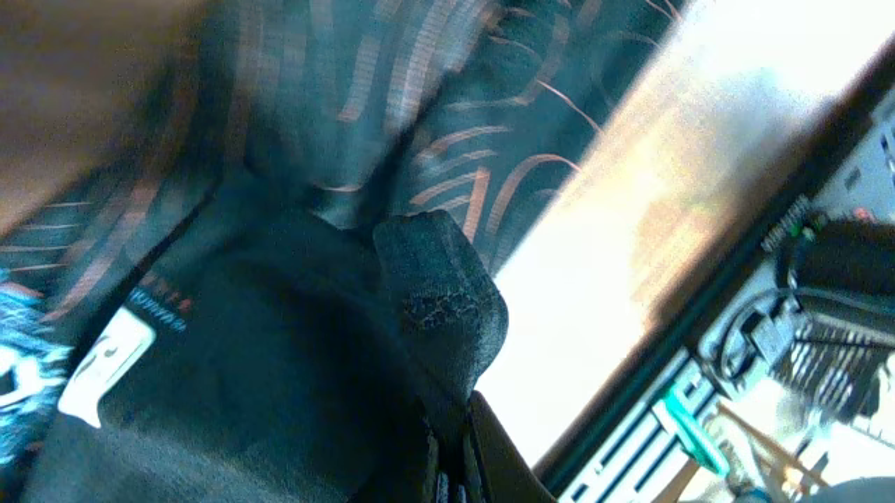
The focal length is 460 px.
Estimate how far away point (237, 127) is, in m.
0.176
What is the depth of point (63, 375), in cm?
16.4
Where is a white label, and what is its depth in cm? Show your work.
Pixel: (126, 340)
Endpoints: (75, 417), (137, 319)
Apparent size = √((137 - 75)² + (417 - 319)²) = 116 px
Real size ≈ 4.1 cm
Distance = focal length × real size / apparent size = 460 × 4.1 / 116 = 16.3 cm
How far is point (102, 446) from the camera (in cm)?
16.6
